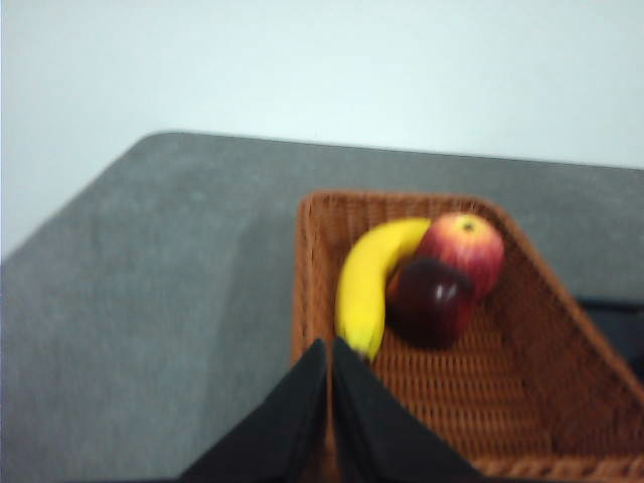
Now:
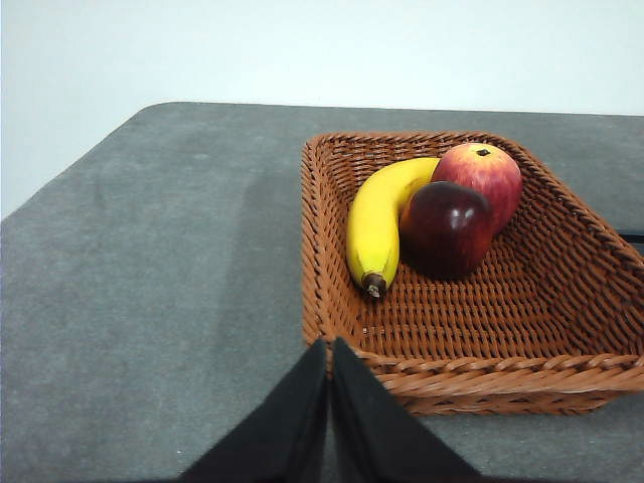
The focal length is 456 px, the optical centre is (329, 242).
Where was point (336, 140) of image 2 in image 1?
[330, 199]
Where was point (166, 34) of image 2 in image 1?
[169, 68]
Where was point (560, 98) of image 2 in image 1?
[549, 147]
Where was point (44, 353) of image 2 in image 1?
[39, 413]
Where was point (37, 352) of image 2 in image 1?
[33, 412]
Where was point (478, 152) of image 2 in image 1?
[463, 227]
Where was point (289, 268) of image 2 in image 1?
[278, 326]
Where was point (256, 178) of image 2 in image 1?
[250, 223]
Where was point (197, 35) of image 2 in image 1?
[200, 71]
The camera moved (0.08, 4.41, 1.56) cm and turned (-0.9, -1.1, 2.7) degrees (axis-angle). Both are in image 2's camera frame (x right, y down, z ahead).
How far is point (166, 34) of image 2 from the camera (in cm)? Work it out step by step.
Match in image 1: (169, 68)
Lens distortion: small
With the camera's turn undone = (169, 68) rotated by (0.9, 1.1, -2.7) degrees = (170, 68)
Disparity in y = 68 - 34 = 34 px
Pixels from centre = 68 - 242 = -174 px
Depth = (focal length · move down - pixels from centre · move ahead) / disparity = (456 · 4.41 - (-174) · 1.56) / 34 = (2010.96 - (-271.44)) / 34 = 2282.4 / 34 = 67.1 cm
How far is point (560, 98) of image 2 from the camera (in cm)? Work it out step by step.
Match in image 1: (549, 147)
Lens distortion: small
With the camera's turn undone = (549, 147) rotated by (0.9, 1.1, -2.7) degrees = (556, 128)
Disparity in y = 128 - 98 = 30 px
Pixels from centre = 128 - 242 = -114 px
Depth = (focal length · move down - pixels from centre · move ahead) / disparity = (456 · 4.41 - (-114) · 1.56) / 30 = (2010.96 - (-177.84)) / 30 = 2188.8 / 30 = 73.0 cm
